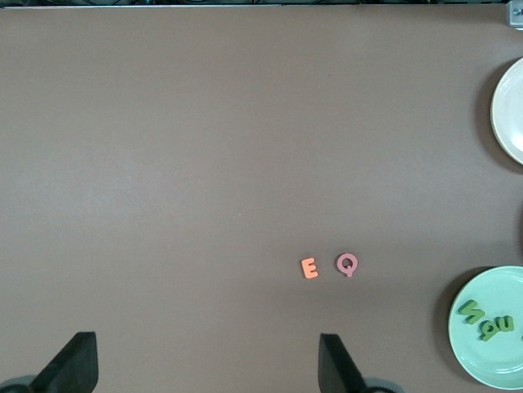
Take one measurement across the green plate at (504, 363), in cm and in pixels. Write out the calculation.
Physical span ≈ 19.0 cm
Opposite edges: (493, 268), (493, 386)
Span in pixels = 386 - 268 = 118 px
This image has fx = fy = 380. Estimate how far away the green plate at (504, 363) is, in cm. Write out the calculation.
Depth = focal length * physical span / span in pixels = 380 * 19.0 / 118 = 61.2 cm
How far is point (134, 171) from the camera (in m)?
0.627
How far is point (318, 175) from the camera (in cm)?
62.8
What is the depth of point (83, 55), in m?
0.629
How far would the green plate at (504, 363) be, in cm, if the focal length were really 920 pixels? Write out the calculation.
Depth = focal length * physical span / span in pixels = 920 * 19.0 / 118 = 148.1 cm
